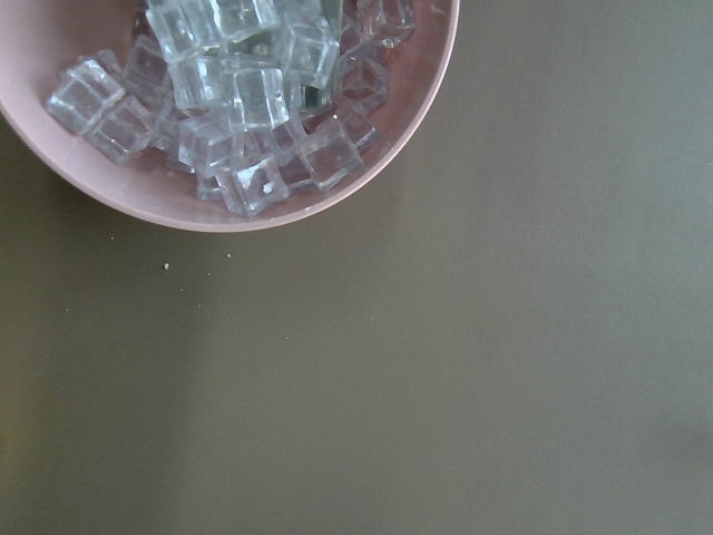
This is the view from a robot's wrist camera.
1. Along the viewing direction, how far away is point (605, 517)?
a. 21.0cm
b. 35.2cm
b
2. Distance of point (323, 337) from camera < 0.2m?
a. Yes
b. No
b
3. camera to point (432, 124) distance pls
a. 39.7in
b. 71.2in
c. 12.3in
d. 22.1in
c
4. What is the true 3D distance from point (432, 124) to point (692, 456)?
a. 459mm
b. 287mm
b
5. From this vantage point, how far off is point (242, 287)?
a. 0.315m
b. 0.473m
a
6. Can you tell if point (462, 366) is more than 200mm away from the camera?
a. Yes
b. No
a
